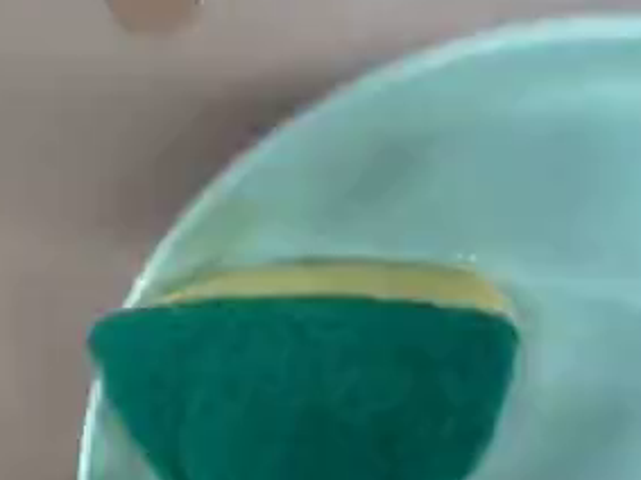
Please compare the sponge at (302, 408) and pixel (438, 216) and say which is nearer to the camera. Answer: The sponge at (302, 408)
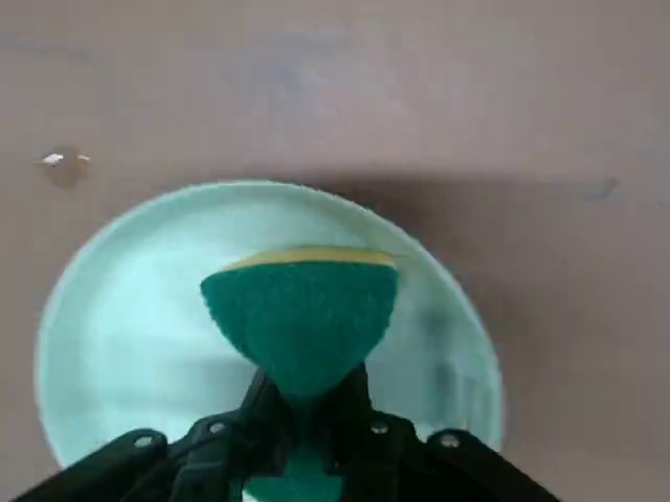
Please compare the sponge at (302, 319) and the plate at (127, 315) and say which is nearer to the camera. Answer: The sponge
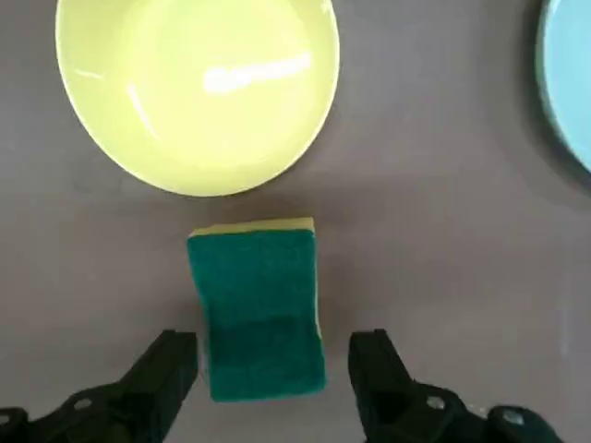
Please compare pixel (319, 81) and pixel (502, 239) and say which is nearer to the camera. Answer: Pixel (319, 81)
